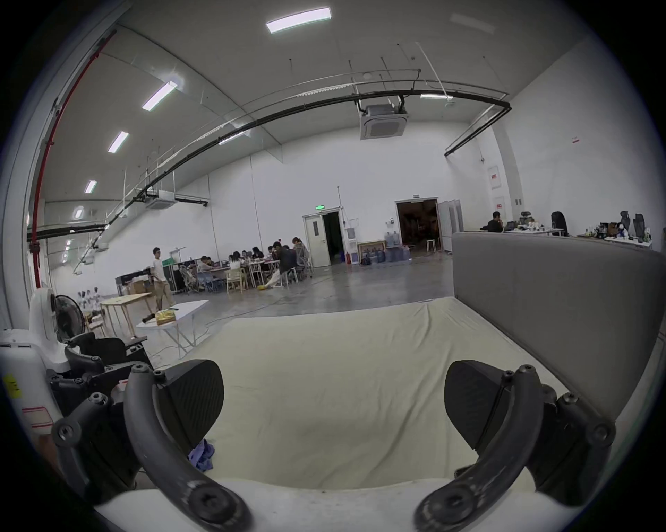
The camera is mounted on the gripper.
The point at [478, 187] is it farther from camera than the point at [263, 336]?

yes

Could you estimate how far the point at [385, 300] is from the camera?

about 3.16 m

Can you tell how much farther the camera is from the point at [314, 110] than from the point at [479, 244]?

about 4.06 m

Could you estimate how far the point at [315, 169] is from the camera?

about 6.90 m

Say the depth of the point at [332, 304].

about 3.34 m

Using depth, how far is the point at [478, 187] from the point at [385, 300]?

about 6.77 m

